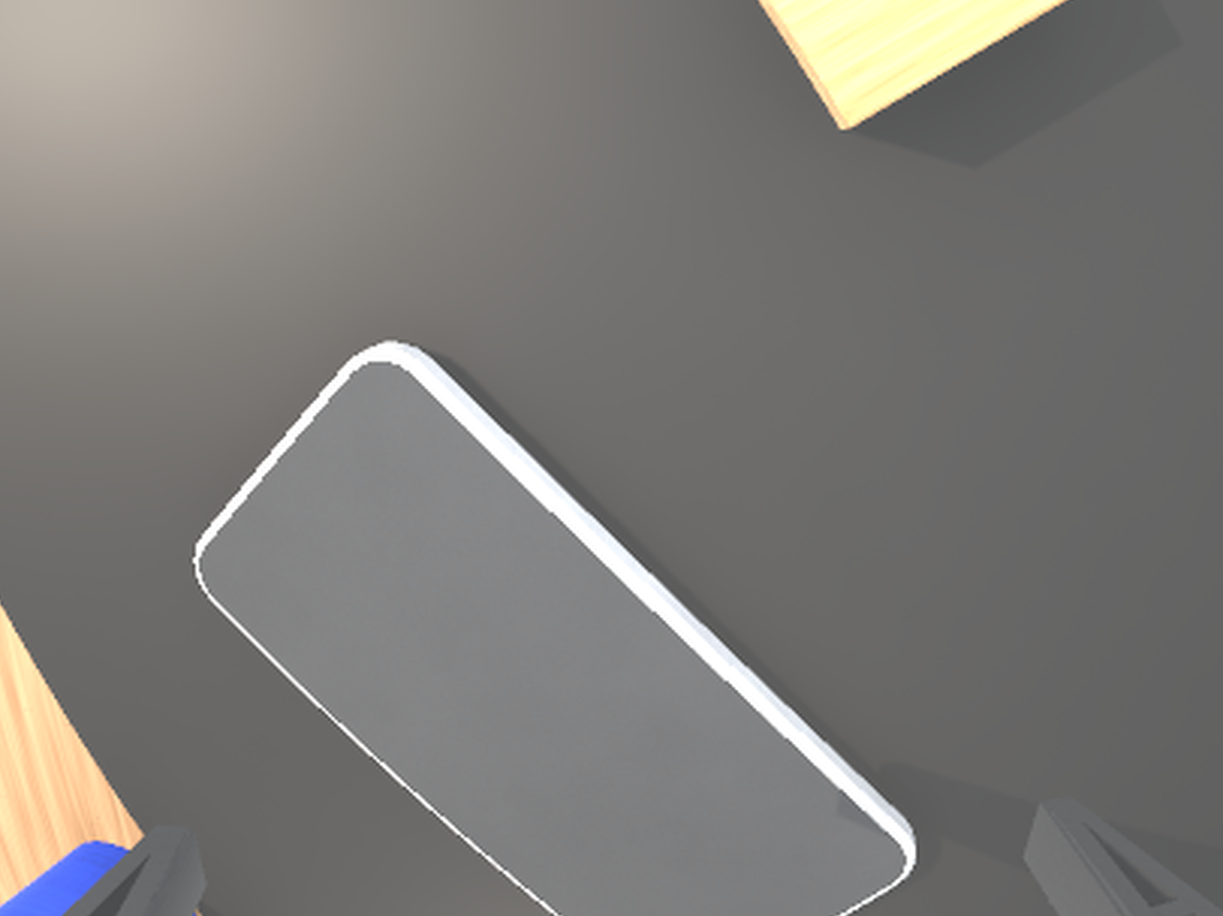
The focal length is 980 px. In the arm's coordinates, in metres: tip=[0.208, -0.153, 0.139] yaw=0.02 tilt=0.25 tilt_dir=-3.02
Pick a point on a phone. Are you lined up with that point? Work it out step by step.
Phone: pixel (540, 685)
Where the gripper would land: (696, 593)
Gap right in the picture ~ -0.028 m
Gap up in the picture ~ -0.019 m
Picture right, in the arm's axes = (cos(yaw), sin(yaw)) = (cos(0.02), sin(0.02)) = (1.000, 0.020)
Picture up, in the arm's axes = (-sin(yaw), cos(yaw)) = (-0.020, 1.000)
Move = gap right * picture right + gap up * picture up = -0.028 * (1.000, 0.020) + (-0.019) * (-0.020, 1.000) = (-0.028, -0.020) m
Target = tip + move = (0.208, -0.153) + (-0.028, -0.020) = (0.180, -0.173) m
Length of the move = sqrt((-0.028)**2 + (-0.020)**2) = 0.034 m
Lined up (within 0.02 m)? 0.034 >= 0.02, so no
